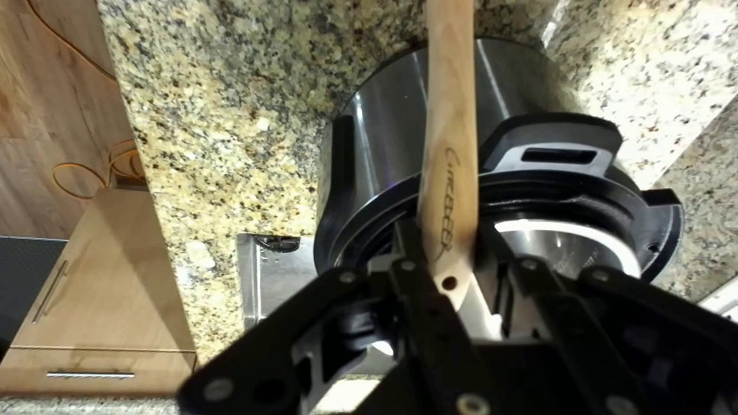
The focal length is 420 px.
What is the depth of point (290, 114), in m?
0.426
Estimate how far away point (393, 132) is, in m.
0.292
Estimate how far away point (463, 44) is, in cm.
16.7
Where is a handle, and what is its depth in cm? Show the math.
Location: (57, 277)
Endpoints: (34, 323), (66, 260)
Apparent size = √((66 - 34)² + (323 - 260)²) = 71 px
Real size ≈ 20.1 cm
Depth = focal length × real size / apparent size = 420 × 20.1 / 71 = 118.9 cm
